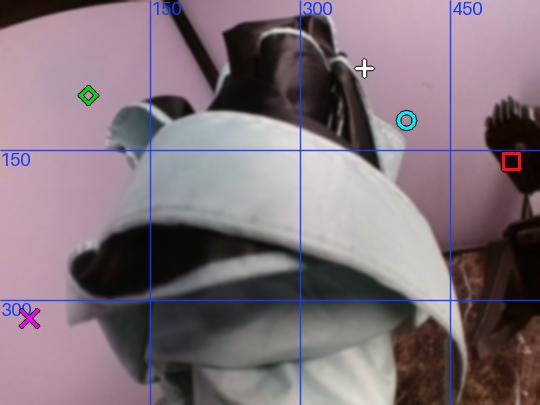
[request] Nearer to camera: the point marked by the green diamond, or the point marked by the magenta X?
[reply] That's the point marked by the magenta X.
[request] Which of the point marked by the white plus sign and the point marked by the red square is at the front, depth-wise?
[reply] Pretty sure it's the point marked by the red square.
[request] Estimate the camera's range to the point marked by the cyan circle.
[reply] Its depth is about 57.7 cm.
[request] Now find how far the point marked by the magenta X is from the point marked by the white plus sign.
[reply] Around 82.6 cm, point to point.
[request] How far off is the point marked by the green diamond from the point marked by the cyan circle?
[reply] Looks like 69.4 cm.
